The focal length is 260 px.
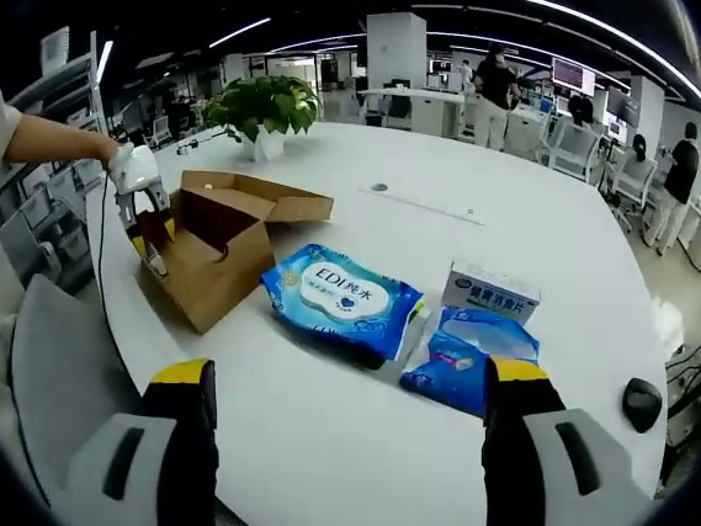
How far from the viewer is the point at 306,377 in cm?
25.5

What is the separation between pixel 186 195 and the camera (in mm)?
437

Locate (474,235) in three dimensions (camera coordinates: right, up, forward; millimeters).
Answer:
(223, 46, 426)

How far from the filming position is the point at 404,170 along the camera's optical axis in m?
0.646

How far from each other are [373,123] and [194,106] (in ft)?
14.126

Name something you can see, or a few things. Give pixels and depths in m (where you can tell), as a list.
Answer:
- box (218, 254)
- small white carton (492, 291): 0.261 m
- smaller blue pouch (466, 359): 0.203 m
- potted plant (264, 109): 0.634 m
- table (360, 477)

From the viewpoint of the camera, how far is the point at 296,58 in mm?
4901

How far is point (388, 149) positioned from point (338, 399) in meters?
0.760

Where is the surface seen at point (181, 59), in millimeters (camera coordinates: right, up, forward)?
(-4062, 4790, 3738)

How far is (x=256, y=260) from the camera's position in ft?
1.102

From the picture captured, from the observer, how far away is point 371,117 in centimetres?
374.8

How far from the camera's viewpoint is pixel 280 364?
26.7 cm

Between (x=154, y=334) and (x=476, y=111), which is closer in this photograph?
(x=154, y=334)

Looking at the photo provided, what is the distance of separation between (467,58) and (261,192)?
666.3 cm

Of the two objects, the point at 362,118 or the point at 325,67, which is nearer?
the point at 362,118

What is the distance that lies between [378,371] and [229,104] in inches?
29.81

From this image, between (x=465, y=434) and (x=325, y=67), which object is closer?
(x=465, y=434)

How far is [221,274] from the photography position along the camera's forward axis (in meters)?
0.289
